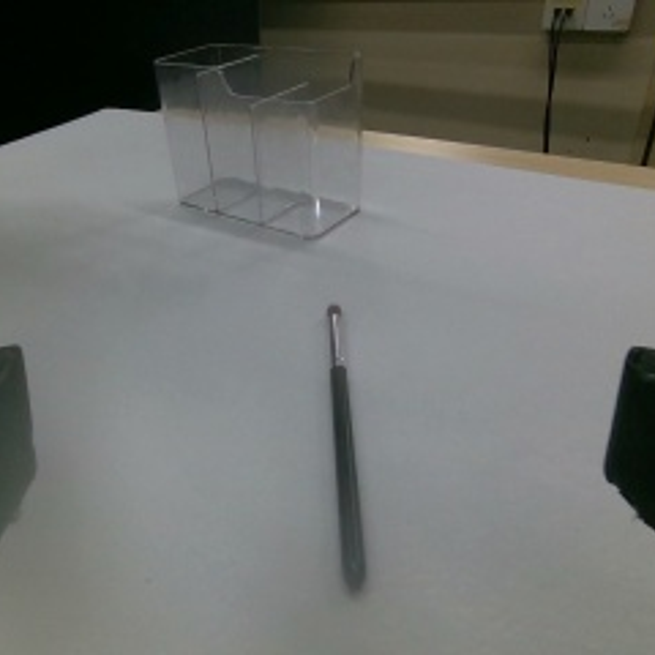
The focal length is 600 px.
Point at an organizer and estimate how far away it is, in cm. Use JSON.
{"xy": [257, 102], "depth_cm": 34.1}
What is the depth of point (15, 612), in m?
0.183
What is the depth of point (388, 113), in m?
1.633
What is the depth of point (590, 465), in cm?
20.9
